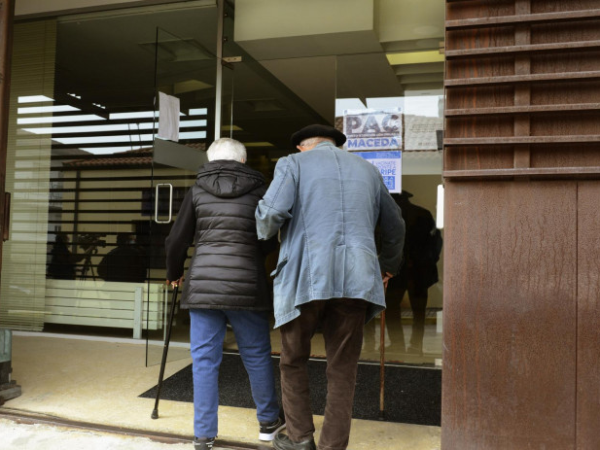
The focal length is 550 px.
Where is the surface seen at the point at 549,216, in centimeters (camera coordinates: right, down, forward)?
(105, -4, 231)

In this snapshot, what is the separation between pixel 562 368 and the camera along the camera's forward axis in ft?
7.43

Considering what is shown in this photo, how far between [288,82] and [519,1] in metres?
4.75

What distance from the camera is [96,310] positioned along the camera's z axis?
5.95 m

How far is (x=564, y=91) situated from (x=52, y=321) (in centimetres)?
562

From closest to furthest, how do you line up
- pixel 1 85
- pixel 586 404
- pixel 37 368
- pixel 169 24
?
pixel 586 404 → pixel 1 85 → pixel 37 368 → pixel 169 24

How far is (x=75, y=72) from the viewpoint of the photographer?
22.2 ft

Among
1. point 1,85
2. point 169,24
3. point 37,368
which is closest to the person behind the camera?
point 1,85

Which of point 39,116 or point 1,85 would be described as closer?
point 1,85

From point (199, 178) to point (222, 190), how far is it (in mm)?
159

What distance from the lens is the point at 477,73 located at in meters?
2.42

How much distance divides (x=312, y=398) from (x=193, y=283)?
4.61ft

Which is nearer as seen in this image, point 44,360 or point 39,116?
point 44,360

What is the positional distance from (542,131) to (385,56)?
8.43ft

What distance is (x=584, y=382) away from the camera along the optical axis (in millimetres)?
2241

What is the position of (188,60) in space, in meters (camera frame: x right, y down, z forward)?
(-1.02, -1.50, 5.01)

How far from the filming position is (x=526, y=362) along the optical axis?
230 cm

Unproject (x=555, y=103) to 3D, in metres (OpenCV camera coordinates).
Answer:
(1.09, -0.52, 2.34)

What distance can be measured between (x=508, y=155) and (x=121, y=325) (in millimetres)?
4651

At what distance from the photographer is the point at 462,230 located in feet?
7.87

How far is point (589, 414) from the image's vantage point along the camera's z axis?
87.7 inches

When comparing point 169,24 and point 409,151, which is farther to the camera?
point 169,24

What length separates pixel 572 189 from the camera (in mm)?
2291
